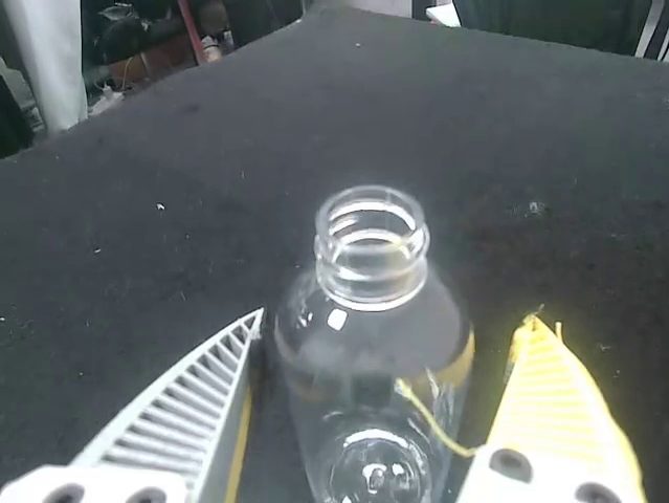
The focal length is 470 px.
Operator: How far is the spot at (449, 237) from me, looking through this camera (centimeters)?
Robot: The depth of the spot at (449, 237) is 24.8 cm.
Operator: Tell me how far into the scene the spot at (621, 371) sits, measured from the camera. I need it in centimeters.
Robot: Measured from the camera, the spot at (621, 371) is 18.6 cm away.
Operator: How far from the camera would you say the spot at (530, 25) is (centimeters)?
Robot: The camera sees the spot at (530, 25) at a depth of 70.3 cm.
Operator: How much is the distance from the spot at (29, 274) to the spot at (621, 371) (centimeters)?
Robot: The real-world distance between the spot at (29, 274) and the spot at (621, 371) is approximately 28.6 cm.
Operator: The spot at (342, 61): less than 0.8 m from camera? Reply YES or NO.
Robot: YES.
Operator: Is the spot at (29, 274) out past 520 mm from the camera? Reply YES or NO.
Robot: NO.
